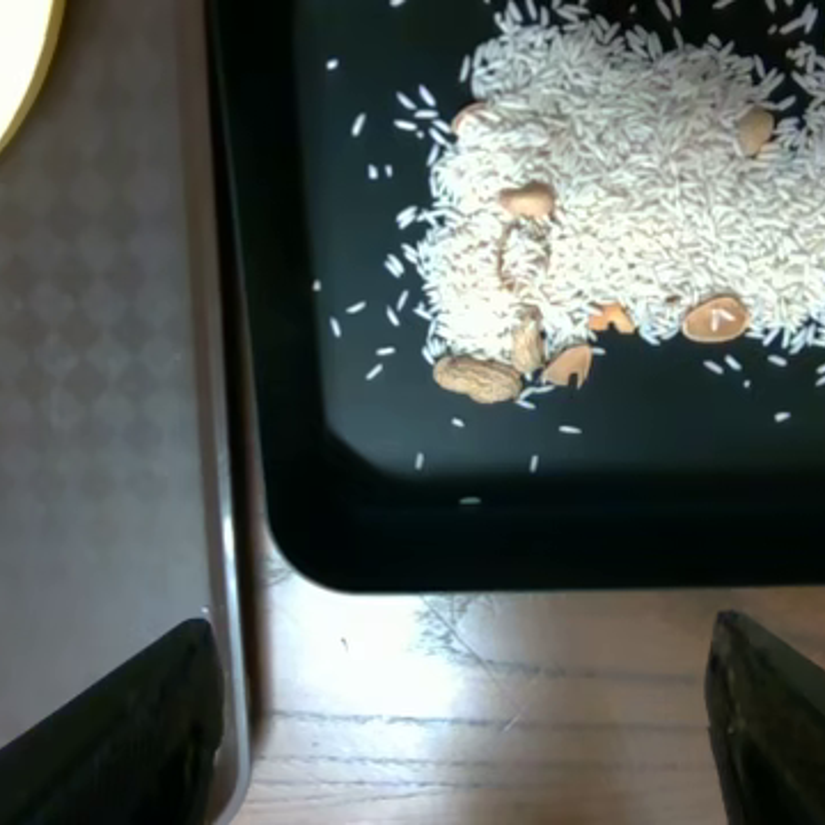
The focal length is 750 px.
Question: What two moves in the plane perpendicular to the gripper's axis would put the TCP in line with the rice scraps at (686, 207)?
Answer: Right: 0.069 m / up: 0.034 m

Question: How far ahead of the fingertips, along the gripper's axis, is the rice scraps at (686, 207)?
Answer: 0.152 m

